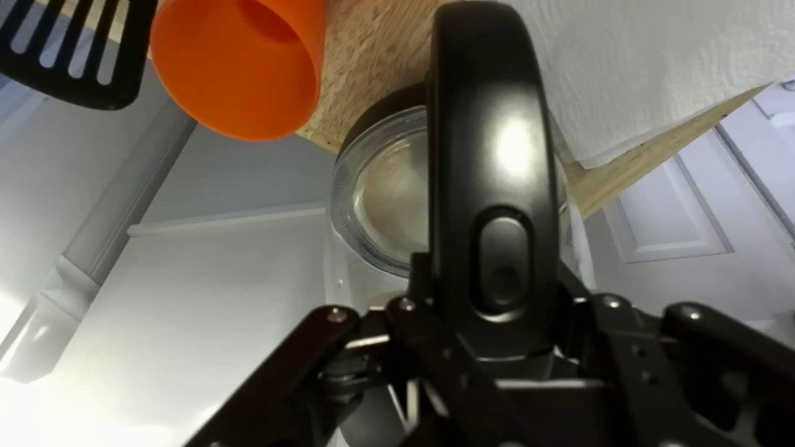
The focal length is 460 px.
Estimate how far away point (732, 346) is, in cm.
10.4
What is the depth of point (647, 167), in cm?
34.2
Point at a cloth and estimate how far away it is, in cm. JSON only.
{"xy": [647, 59], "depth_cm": 27.1}
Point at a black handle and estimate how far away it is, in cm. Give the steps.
Location: (489, 149)
Opposite edges: (429, 180), (554, 178)
Span in the image = sqrt((554 - 429)^2 + (180 - 178)^2) = 125 px
True span: about 3.8 cm
Distance from the camera = focal length * true span / span in the image = 460 * 3.8 / 125 = 14.0 cm
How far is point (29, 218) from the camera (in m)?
0.447
